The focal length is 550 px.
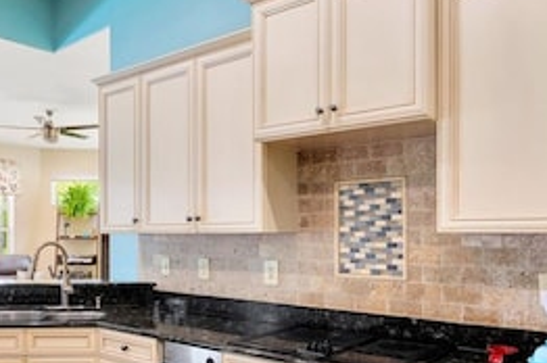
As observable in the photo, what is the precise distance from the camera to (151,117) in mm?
2955

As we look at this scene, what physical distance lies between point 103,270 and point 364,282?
2179 mm

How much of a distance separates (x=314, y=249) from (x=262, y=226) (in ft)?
1.06

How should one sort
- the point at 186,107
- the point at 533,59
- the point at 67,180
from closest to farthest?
the point at 533,59
the point at 186,107
the point at 67,180

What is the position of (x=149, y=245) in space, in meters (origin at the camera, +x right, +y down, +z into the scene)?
(-0.79, 0.40, 3.34)

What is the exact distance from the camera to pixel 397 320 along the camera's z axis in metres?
2.41

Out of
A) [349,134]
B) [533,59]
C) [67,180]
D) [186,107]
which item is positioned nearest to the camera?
[533,59]

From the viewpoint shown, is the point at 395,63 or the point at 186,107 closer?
the point at 395,63

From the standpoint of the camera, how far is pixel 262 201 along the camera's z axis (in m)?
2.55

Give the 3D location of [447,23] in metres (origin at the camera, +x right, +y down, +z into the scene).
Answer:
(0.58, -0.54, 2.13)

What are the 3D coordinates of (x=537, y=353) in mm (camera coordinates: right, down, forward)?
(846, 579, 1943)

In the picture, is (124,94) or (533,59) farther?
(124,94)

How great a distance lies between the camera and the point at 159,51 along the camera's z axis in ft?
11.0

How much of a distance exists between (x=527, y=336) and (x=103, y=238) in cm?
296

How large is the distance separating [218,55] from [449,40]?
3.55ft

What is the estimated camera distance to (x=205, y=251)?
122 inches

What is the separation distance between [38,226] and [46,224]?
0.16m

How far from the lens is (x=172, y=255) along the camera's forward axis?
3.23 m

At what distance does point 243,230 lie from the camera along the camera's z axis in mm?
2585

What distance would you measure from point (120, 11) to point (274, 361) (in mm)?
2507

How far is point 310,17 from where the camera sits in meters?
2.35

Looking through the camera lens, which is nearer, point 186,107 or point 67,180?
point 186,107

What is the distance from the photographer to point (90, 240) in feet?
30.6
